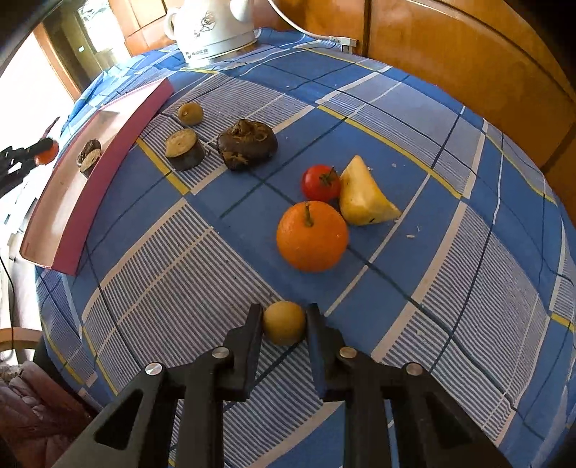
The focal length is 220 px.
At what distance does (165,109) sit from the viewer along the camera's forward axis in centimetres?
22.3

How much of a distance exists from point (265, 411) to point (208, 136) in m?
0.228

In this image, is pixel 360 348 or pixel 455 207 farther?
pixel 455 207

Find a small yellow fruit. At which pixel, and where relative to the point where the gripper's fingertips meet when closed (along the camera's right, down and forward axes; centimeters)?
(283, 322), offset (-0.1, -0.1, -2.3)

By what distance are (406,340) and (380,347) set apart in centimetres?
1.8

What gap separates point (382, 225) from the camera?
14.1 cm

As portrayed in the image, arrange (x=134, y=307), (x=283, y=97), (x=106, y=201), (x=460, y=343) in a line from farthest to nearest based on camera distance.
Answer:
(x=283, y=97) > (x=106, y=201) > (x=134, y=307) > (x=460, y=343)

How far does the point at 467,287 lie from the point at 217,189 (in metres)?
0.202

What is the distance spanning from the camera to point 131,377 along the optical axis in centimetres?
11.0

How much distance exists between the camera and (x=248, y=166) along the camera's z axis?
16.0 centimetres

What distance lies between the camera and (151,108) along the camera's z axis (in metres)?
0.210

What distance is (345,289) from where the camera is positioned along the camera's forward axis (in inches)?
5.02

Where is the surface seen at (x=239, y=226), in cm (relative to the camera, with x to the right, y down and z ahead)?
(-3.0, -1.7, 14.7)

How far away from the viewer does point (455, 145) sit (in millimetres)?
163

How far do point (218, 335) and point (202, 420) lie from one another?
78 millimetres

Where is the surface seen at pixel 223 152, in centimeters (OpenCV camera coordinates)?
(-4.5, -7.5, 15.1)

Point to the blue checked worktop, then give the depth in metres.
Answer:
[414,126], 0.175 metres

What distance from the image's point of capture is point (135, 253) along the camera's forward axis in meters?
0.145
